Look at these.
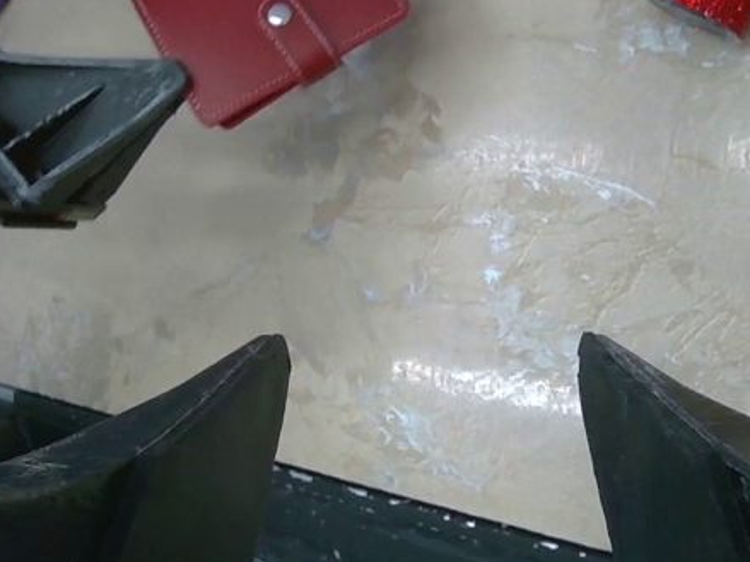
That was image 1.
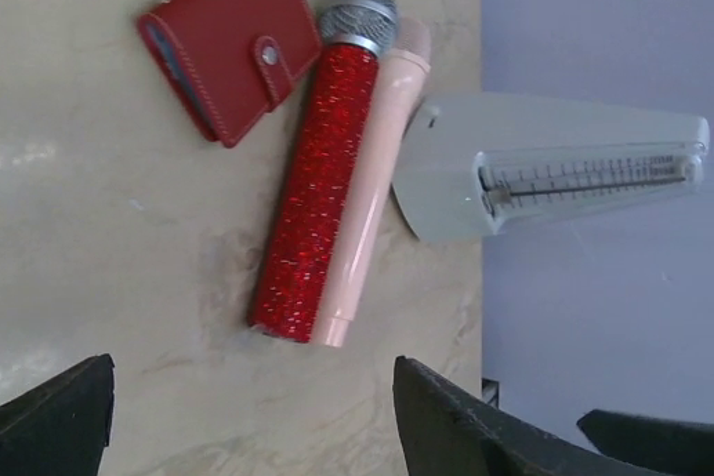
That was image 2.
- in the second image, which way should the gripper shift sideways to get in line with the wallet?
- Left.
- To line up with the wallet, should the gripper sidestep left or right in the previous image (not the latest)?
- Left.
